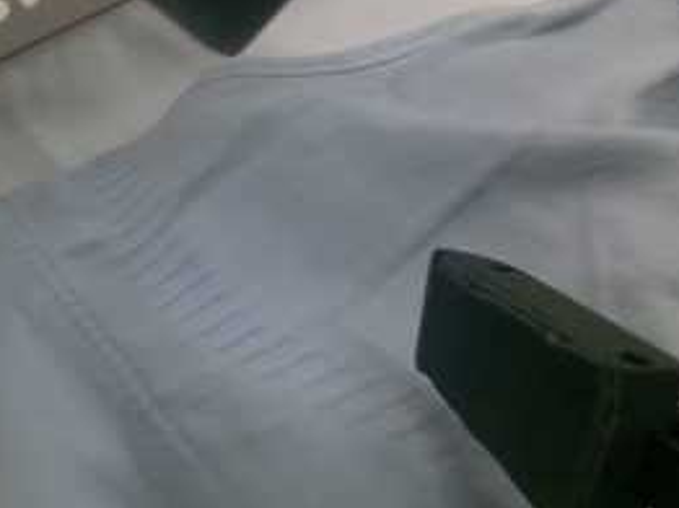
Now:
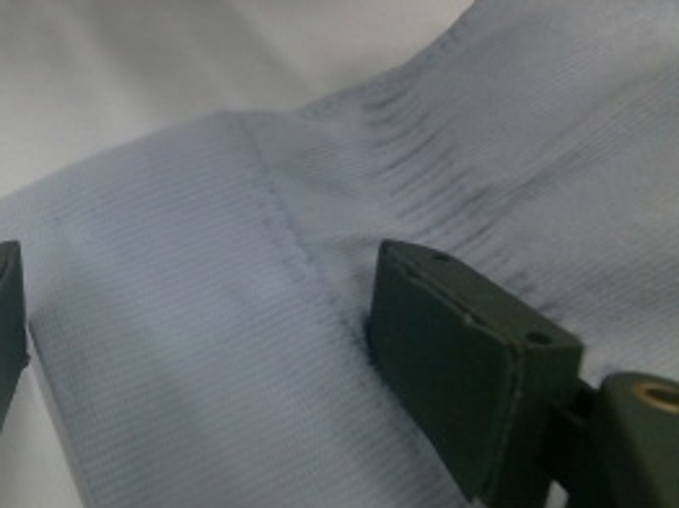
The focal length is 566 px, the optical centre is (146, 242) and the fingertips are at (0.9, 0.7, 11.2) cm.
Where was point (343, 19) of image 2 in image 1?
[106, 128]
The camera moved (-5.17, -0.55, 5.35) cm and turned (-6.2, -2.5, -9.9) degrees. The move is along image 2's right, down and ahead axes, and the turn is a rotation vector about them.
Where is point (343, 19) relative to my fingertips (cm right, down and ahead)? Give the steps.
In image 1: (106, 128)
Lens distortion: small
Corrected for the turn = (106, 128) rotated by (6.2, 2.5, 9.9) degrees = (156, 60)
Parallax in x = 156 − 343 = -187 px
Pixels from centre = 156 − 146 = 10 px
Depth = (focal length × move right − pixels from centre × move ahead) / parallax = (566 × (-5.17) − 10 × 5.35) / (-187) = (-2926.22 − 53.5) / (-187) = -2979.72 / (-187) = 15.9 cm
Right of the camera = (x − centre x) × depth / focal length = (343 − 146) × 15.9 / 566 = 5.5 cm
Down from the camera = (y − centre y) × depth / focal length = (19 − 242) × 15.9 / 566 = -6.3 cm
From the fingertips = (right, down, depth) − fingertips = (5.5, -6.3, 15.9) − (0.9, 0.7, 11.2) = (4.6, -7.0, 4.7) cm
If I closed now, would that point be between the fingertips? no
